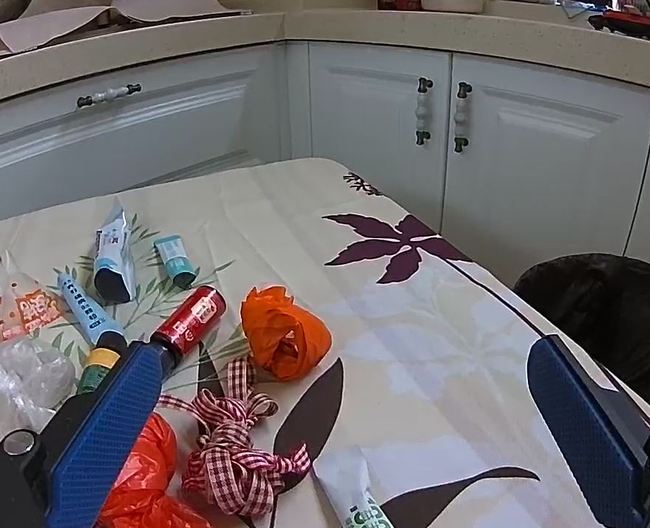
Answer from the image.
Find out if the checked ribbon seen at (x=235, y=445) is farther than 38 centimeters from the camera
[A] No
[B] Yes
[A]
Depth order question: does the orange bag ball seen at (x=282, y=329) come after the crumpled orange bag seen at (x=158, y=519) going away from the camera?
[A] Yes
[B] No
[A]
Where along the depth axis is the bin seen at (x=645, y=332), counting from the camera?
[A] 99.4 centimeters
[B] 28.4 centimeters
[C] 43.1 centimeters
[D] 65.5 centimeters
[C]
nearer the camera? the red can seen at (x=191, y=320) or the surface at (x=228, y=154)
[A] the red can seen at (x=191, y=320)
[B] the surface at (x=228, y=154)
[A]
If I'm looking through this camera, how far away is the surface at (x=35, y=269)?
[A] 24.4 centimeters
[B] 17.1 centimeters
[C] 34.7 centimeters
[D] 12.1 centimeters
[C]
Am I right that the surface at (x=629, y=10) is closer to the camera than the floral-cloth table seen at (x=410, y=314), or not?
[A] No
[B] Yes
[A]
What distance separates the surface at (x=205, y=472) from the camera?
[A] 16.5 centimeters
[B] 3.0 centimeters
[C] 5.3 centimeters
[D] 9.3 centimeters
[A]
Which one is less deep in the scene, the surface at (x=530, y=217) or the surface at (x=209, y=310)?
[A] the surface at (x=530, y=217)
[B] the surface at (x=209, y=310)
[B]
